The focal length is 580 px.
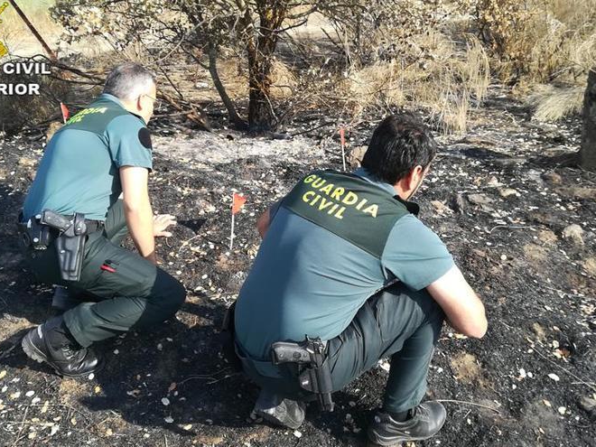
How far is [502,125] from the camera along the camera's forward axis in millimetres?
4961

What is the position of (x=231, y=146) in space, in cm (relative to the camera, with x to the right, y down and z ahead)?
(-49, -57, 432)

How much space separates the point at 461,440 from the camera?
7.10 feet

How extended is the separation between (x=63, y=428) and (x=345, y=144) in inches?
117

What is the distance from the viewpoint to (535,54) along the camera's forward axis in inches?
227

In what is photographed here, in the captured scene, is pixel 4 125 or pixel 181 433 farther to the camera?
pixel 4 125

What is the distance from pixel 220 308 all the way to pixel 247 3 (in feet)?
7.24

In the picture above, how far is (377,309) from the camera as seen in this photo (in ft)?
6.32

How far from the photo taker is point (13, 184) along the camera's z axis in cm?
372

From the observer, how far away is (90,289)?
234 cm

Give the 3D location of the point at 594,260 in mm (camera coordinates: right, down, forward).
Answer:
(1622, 203, 3224)

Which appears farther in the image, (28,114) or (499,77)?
(499,77)

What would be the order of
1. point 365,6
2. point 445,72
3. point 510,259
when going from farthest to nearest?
point 445,72 → point 365,6 → point 510,259

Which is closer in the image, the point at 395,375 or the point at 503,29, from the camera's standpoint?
the point at 395,375

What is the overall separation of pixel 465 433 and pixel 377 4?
118 inches

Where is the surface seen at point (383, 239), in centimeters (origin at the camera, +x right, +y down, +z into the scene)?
(25, 5, 173)

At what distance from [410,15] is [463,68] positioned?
1509 millimetres

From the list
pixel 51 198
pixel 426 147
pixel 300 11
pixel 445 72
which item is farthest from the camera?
pixel 300 11

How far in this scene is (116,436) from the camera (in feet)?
6.96

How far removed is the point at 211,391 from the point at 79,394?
52 cm

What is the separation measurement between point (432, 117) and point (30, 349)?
3577mm

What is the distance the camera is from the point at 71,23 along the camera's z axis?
3568 millimetres

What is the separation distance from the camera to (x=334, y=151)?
4339mm
